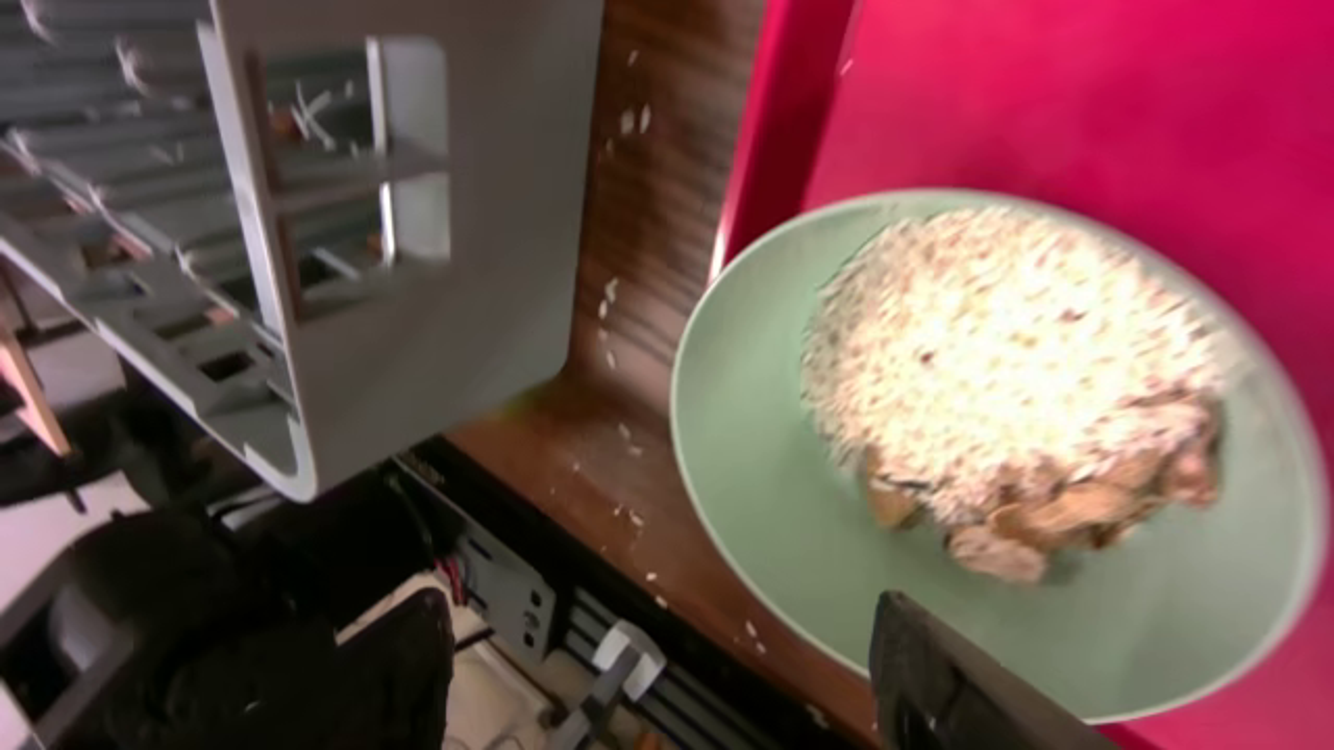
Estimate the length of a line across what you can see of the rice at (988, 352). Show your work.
Physical size: about 8.9 cm
Endpoints: (813, 418), (1163, 288)
Size in pixels = sqrt((1163 - 813)^2 + (418 - 288)^2) = 373 px
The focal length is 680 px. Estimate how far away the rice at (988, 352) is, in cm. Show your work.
Depth = focal length * physical size / size in pixels = 680 * 8.9 / 373 = 16.2 cm
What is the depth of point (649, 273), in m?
0.22
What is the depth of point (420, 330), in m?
0.19
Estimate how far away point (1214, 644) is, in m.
0.14
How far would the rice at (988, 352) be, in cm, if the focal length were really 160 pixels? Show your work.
Depth = focal length * physical size / size in pixels = 160 * 8.9 / 373 = 3.8 cm
